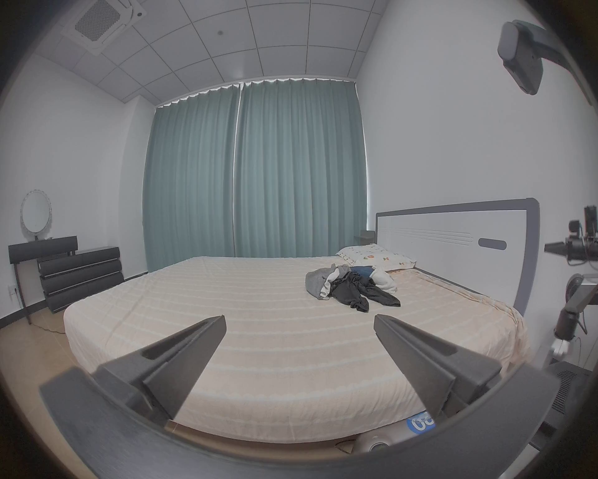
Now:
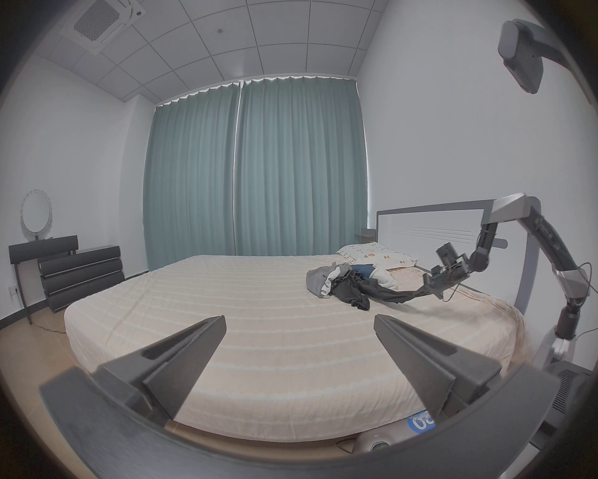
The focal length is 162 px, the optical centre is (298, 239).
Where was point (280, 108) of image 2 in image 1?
[279, 111]
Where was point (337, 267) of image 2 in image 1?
[336, 268]
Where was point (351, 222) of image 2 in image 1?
[350, 224]
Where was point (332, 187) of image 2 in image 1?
[332, 189]
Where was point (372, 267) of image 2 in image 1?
[371, 268]
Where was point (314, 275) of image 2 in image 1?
[313, 277]
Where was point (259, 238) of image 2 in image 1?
[258, 240]
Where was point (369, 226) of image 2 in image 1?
[368, 228]
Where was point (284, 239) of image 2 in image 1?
[284, 240]
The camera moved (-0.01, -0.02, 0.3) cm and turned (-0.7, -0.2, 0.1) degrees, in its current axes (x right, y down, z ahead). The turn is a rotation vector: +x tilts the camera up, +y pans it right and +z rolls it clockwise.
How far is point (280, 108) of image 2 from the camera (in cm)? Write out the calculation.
Match in image 1: (279, 111)
Lens distortion: too large to triangulate
Depth by eye ≈ 180.5 cm
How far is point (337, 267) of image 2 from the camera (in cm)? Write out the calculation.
Match in image 1: (336, 268)
Lens distortion: small
With the camera's turn undone = (336, 268) rotated by (0.7, 0.2, -0.1) degrees = (337, 266)
Shift in y = 266 - 267 = -1 px, too small to triangulate
Depth by eye ≈ 79.6 cm
